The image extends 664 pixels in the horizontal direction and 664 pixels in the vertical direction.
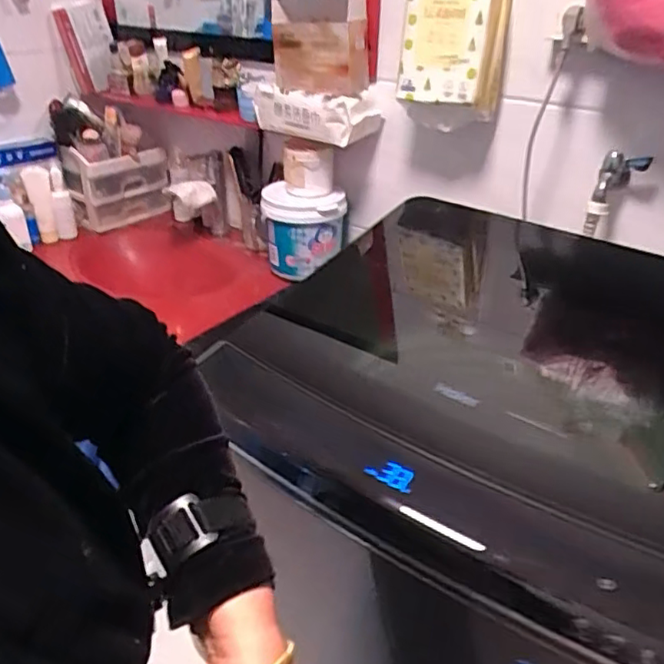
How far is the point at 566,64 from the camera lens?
966 millimetres

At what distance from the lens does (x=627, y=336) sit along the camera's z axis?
1049 millimetres

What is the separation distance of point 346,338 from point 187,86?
0.818 meters

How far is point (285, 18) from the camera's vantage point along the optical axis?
117.0cm

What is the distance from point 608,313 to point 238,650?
914mm

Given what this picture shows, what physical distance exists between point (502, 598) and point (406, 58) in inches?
35.44

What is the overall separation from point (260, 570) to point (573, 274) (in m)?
0.844

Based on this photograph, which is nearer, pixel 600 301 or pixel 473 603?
pixel 473 603

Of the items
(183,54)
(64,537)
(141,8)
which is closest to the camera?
(64,537)

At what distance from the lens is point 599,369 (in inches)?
42.04

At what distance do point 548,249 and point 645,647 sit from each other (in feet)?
2.304

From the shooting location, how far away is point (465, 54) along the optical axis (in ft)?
3.270

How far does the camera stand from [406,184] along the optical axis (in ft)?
4.319

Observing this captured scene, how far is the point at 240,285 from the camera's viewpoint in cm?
154.7

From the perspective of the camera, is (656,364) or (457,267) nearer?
(656,364)

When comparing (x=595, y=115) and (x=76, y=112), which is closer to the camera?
(x=595, y=115)

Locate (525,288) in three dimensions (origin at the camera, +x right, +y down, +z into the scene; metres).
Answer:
(0.378, -0.085, 1.180)

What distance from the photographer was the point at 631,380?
3.606 feet

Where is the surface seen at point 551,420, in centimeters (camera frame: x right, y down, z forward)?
(55.4, 22.4, 152.4)

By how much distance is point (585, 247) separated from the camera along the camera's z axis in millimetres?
953

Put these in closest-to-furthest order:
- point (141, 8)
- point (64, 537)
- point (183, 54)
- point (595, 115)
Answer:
point (64, 537), point (595, 115), point (183, 54), point (141, 8)

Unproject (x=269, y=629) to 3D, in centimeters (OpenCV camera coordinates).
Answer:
(-3.8, 18.0, 36.4)

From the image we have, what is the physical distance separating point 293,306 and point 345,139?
769 millimetres
